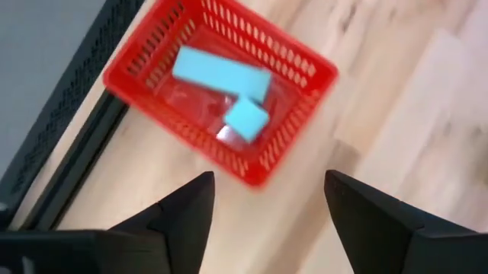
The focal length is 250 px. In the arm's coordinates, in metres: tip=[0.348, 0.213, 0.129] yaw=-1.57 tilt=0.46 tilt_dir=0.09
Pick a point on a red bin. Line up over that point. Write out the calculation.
Red bin: at (313, 99)
Going straight down, the gripper lands at: (264, 176)
Gap right in the picture ≈ 0.039 m
Gap up in the picture ≈ 0.061 m
Picture right, in the arm's axes = (cos(yaw), sin(yaw)) = (cos(-1.57), sin(-1.57)) = (0.001, -1.000)
Picture up, in the arm's axes = (-sin(yaw), cos(yaw)) = (1.000, 0.001)
Move = gap right × picture right + gap up × picture up = 0.039 × (0.001, -1.000) + 0.061 × (1.000, 0.001) = (0.061, -0.039) m
Goal = tip + move = (0.348, 0.213) + (0.061, -0.039) = (0.409, 0.174) m
Distance to move = √(0.061² + (-0.039)²) = 0.072 m
Lined up before moving (within 0.02 m)? 0.072 ≥ 0.02, so no
